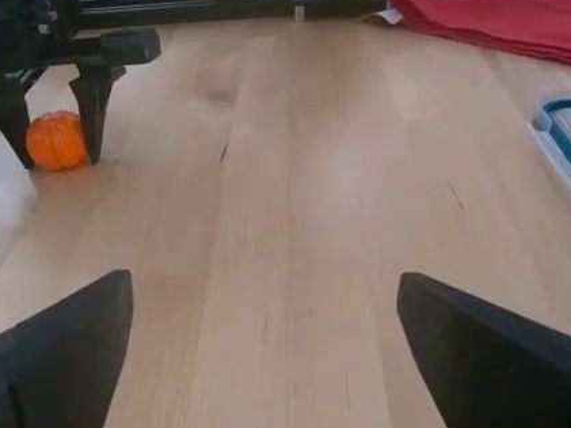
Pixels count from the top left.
The separation between the fingertips and the orange pumpkin measures 29.6 centimetres.
